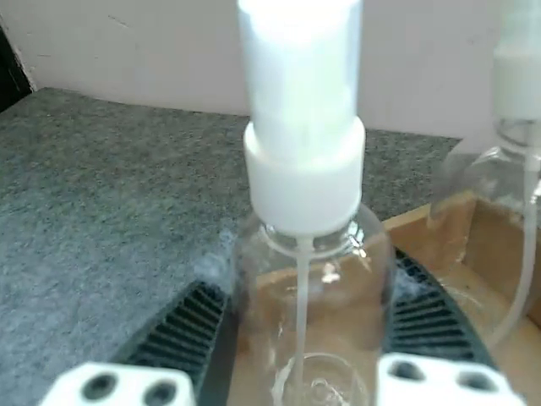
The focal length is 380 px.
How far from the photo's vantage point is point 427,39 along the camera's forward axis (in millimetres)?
244

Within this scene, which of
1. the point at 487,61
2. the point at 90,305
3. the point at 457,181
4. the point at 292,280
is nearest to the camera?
the point at 292,280

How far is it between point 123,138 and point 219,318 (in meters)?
0.265

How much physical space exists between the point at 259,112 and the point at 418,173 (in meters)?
0.213

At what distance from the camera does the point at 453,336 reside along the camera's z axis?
0.080 meters

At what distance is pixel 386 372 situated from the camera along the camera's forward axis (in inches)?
2.85

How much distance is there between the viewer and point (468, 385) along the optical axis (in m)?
0.068

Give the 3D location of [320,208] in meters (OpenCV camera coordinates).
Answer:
(0.010, 0.001, 0.072)

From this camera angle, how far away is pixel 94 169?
0.959 ft

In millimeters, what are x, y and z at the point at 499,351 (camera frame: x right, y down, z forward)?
(95, 62, 159)

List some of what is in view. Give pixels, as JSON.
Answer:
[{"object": "clear bottle", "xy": [308, 280]}]

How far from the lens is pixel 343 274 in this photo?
88 mm

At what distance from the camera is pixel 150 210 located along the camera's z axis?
0.822ft

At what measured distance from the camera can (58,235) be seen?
0.241 meters

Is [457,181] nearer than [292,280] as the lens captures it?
No

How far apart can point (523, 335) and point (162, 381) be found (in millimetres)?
158

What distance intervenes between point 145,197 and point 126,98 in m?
0.159

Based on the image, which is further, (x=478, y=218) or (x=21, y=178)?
(x=21, y=178)
